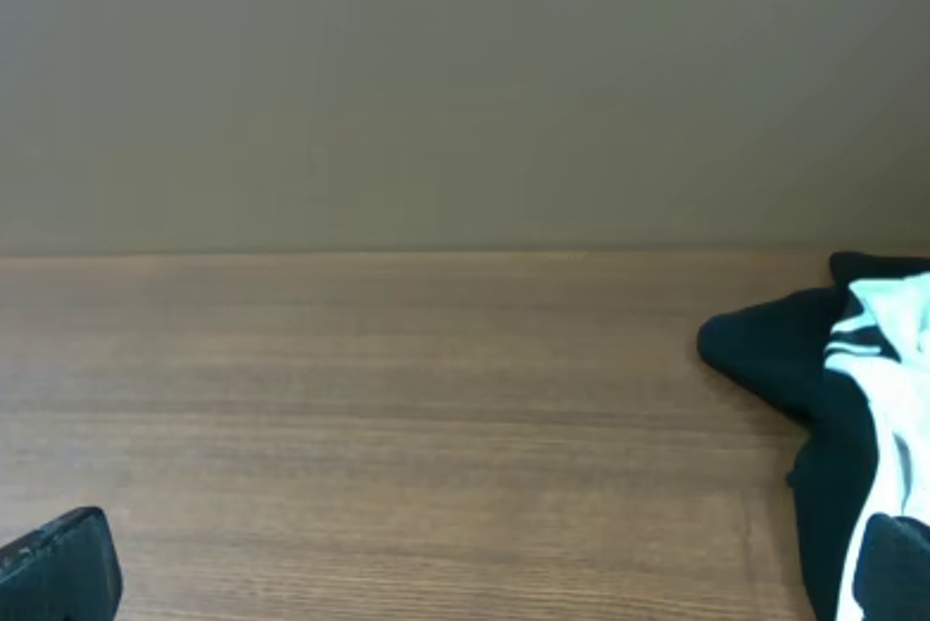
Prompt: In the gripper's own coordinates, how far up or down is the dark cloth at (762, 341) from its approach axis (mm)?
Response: down by 162

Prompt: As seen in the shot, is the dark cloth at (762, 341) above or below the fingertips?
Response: above

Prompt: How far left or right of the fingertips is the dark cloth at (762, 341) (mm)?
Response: right by 153

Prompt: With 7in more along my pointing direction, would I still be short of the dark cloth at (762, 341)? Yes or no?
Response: yes

